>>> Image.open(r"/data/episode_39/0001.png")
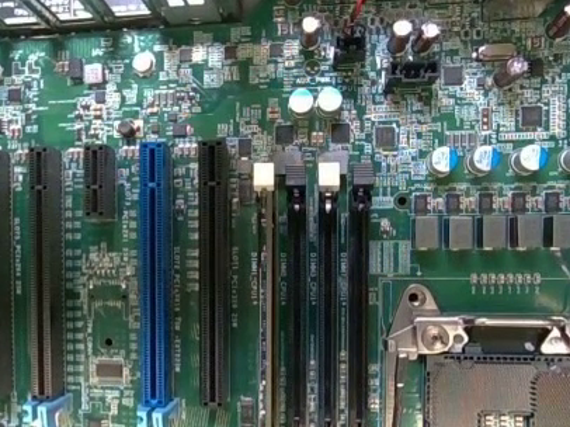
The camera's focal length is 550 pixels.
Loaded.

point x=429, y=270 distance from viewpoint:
19.0 centimetres
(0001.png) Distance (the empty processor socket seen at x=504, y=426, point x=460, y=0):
14.0 centimetres
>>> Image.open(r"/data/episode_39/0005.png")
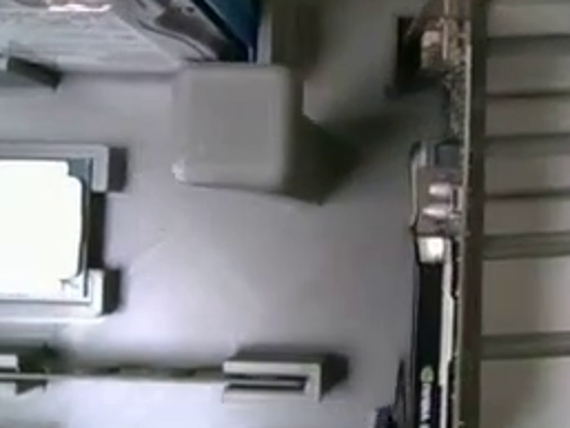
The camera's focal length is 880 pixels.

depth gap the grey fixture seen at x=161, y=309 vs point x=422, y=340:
8.9 centimetres
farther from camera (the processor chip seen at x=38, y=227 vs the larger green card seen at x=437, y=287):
the processor chip
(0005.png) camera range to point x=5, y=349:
34.5 centimetres
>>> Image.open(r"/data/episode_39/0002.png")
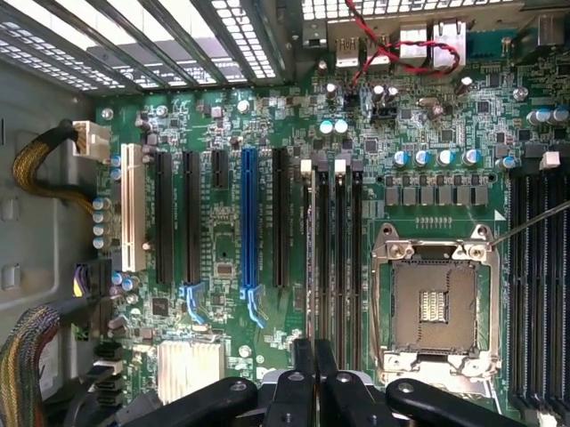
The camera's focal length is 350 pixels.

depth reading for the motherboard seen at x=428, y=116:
21.7 centimetres
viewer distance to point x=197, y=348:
23.4 centimetres
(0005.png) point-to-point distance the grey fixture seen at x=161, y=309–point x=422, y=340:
12.5 centimetres
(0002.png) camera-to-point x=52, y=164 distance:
22.2 centimetres
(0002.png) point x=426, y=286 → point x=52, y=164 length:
25.0 centimetres
